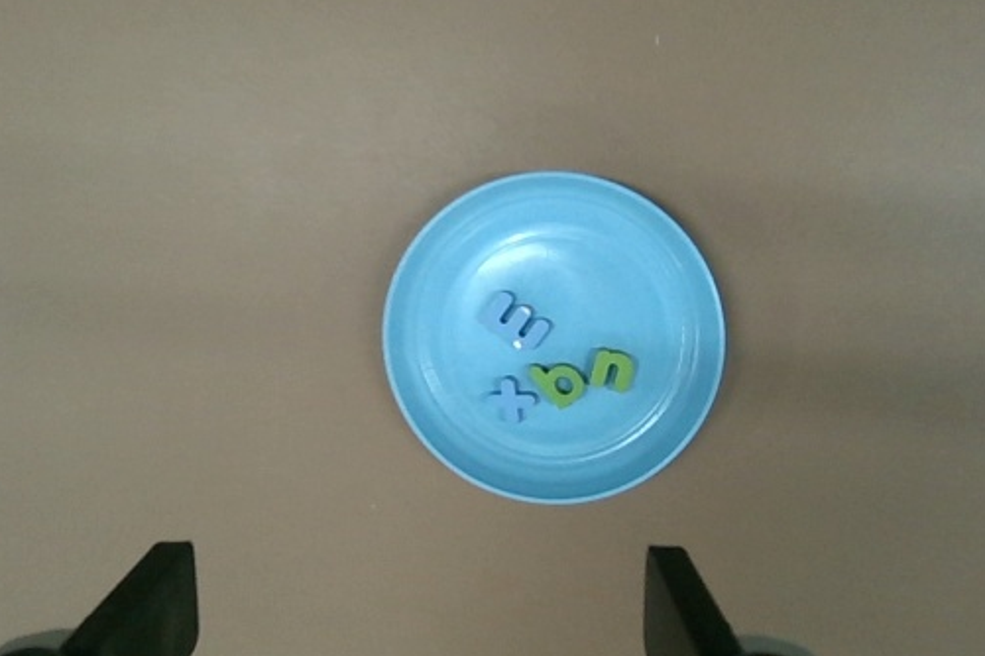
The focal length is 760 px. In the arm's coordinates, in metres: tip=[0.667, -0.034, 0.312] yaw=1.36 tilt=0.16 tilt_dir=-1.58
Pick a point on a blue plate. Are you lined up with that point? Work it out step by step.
Blue plate: pixel (555, 317)
Where the gripper would land: (531, 343)
Offset right in the picture: about 0.014 m
Offset up in the picture: about 0.015 m
Picture right, in the arm's axes = (cos(yaw), sin(yaw)) = (cos(1.36), sin(1.36)) = (0.209, 0.978)
Picture up, in the arm's axes = (-sin(yaw), cos(yaw)) = (-0.978, 0.209)
Move = offset right * picture right + offset up * picture up = 0.014 * (0.209, 0.978) + 0.015 * (-0.978, 0.209) = (-0.012, 0.017) m
Target = tip + move = (0.667, -0.034) + (-0.012, 0.017) = (0.655, -0.017) m
Distance to move = sqrt((-0.012)^2 + 0.017^2) = 0.021 m
Lined up (within 0.02 m)? 0.021 >= 0.02, so no
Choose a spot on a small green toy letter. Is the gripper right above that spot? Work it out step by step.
Small green toy letter: pixel (547, 380)
Where the gripper would land: (531, 343)
Offset right in the picture: about 0.010 m
Offset up in the picture: about -0.022 m
Picture right, in the arm's axes = (cos(yaw), sin(yaw)) = (cos(1.36), sin(1.36)) = (0.209, 0.978)
Picture up, in the arm's axes = (-sin(yaw), cos(yaw)) = (-0.978, 0.209)
Move = offset right * picture right + offset up * picture up = 0.010 * (0.209, 0.978) + (-0.022) * (-0.978, 0.209) = (0.024, 0.005) m
Target = tip + move = (0.667, -0.034) + (0.024, 0.005) = (0.691, -0.029) m
Distance to move = sqrt(0.024^2 + 0.005^2) = 0.025 m
Lined up (within 0.02 m)? 0.025 >= 0.02, so no
